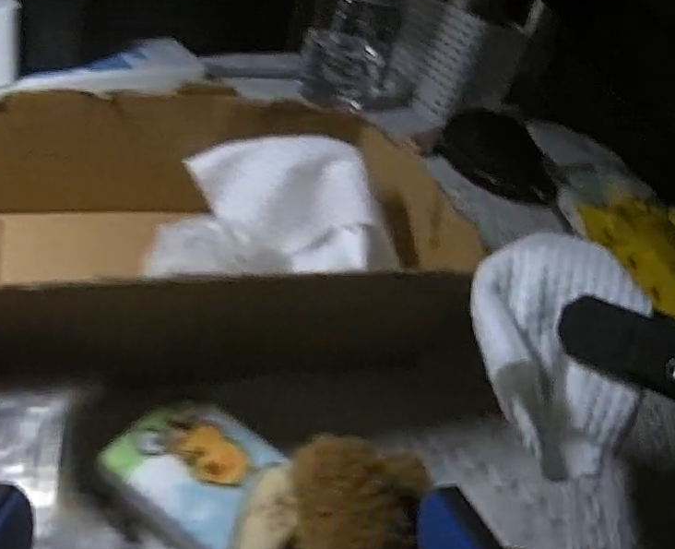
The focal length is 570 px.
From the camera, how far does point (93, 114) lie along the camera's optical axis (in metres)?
0.244

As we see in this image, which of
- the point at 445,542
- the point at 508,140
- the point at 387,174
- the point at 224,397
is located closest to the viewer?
the point at 445,542

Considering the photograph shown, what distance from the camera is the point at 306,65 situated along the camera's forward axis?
0.466 meters

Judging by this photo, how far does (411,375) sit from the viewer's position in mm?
269

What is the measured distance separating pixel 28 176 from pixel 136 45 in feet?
0.697

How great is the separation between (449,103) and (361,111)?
88 millimetres

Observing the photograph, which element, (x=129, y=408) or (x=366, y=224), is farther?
(x=366, y=224)

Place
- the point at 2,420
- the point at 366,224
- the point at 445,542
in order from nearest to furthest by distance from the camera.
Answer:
the point at 445,542
the point at 2,420
the point at 366,224

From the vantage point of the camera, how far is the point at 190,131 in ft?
0.894

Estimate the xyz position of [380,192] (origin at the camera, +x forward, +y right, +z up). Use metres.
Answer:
(0.306, 0.024, 0.045)

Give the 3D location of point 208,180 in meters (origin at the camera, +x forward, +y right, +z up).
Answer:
(0.269, -0.062, 0.047)

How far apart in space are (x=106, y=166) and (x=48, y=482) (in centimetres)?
17.4

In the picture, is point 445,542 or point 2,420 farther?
point 2,420

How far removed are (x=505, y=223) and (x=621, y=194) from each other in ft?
0.499

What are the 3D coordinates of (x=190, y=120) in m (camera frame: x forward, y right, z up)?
(0.269, -0.071, 0.078)

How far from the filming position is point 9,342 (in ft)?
0.514

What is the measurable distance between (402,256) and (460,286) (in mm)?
63

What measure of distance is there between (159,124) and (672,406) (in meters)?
0.367

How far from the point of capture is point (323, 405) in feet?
0.775

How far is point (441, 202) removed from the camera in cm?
26.7

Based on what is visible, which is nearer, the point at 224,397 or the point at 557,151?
the point at 224,397

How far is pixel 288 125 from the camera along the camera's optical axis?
295 millimetres

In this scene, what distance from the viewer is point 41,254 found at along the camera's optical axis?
0.239 m
